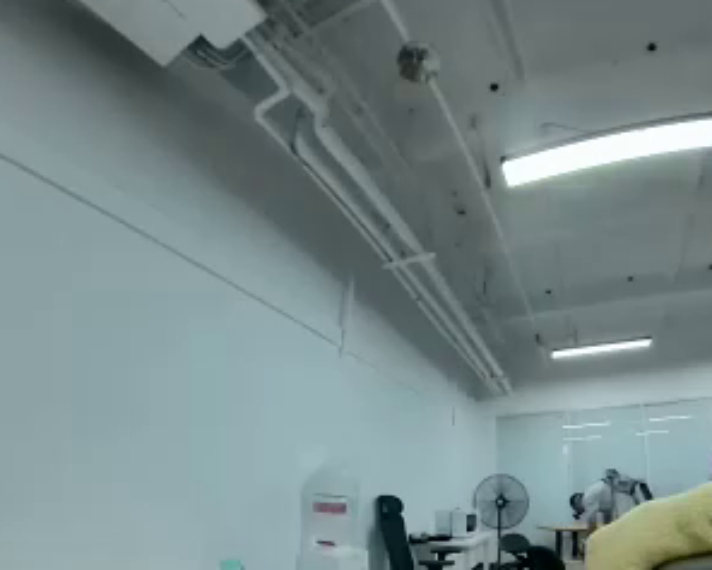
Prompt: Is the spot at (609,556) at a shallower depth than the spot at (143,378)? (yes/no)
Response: Yes.

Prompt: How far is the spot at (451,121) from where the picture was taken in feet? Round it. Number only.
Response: 7

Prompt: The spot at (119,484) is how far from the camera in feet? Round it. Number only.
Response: 4

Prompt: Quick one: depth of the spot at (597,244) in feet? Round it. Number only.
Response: 12

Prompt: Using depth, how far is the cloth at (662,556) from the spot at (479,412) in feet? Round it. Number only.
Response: 18

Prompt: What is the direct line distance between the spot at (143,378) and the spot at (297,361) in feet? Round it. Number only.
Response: 3

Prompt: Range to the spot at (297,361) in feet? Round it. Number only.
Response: 7

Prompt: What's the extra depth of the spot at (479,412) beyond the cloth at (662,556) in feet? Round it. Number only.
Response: 16

